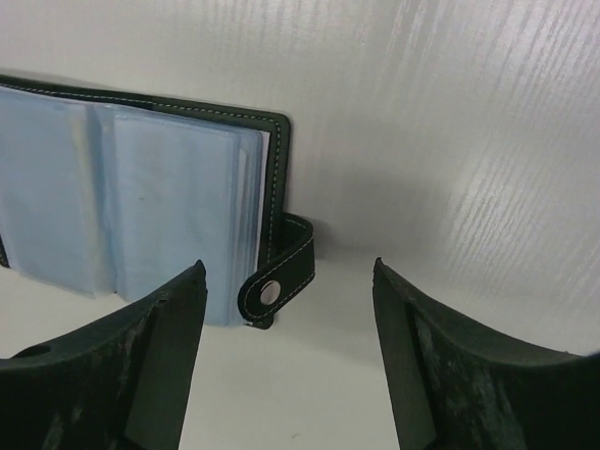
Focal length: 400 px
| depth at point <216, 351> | 0.212 m. |
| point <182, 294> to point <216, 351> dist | 0.104 m. |
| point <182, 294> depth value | 0.120 m. |
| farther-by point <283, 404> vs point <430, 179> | 0.067 m. |
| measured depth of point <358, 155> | 0.154 m. |
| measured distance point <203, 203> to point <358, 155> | 0.066 m. |
